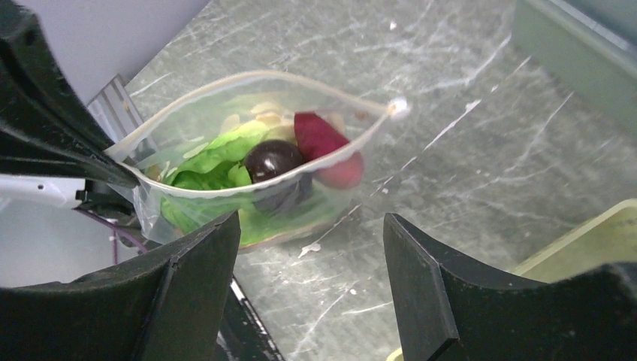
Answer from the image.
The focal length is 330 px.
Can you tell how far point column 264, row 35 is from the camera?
I'd estimate 57.7 cm.
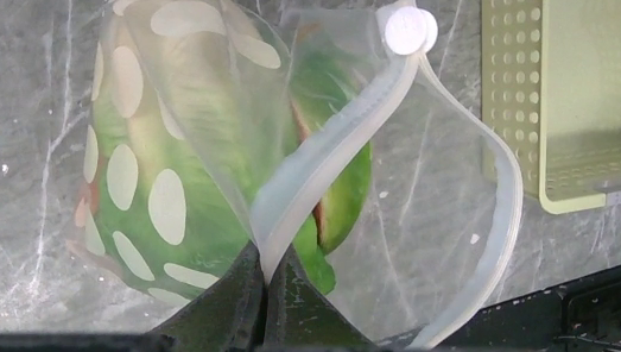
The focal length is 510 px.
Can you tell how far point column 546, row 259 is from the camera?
I'd estimate 51.3 cm.
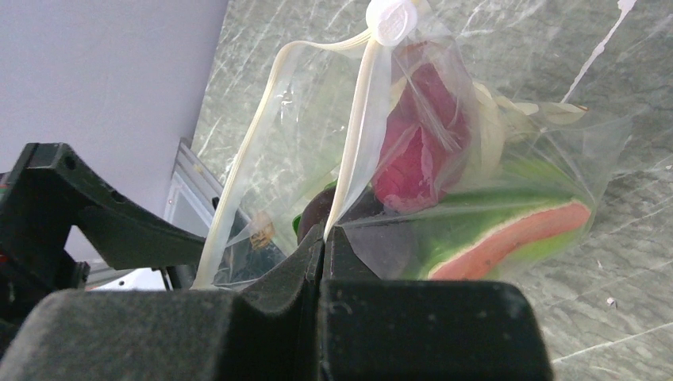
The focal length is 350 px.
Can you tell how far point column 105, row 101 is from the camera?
I'd estimate 53.7 cm.
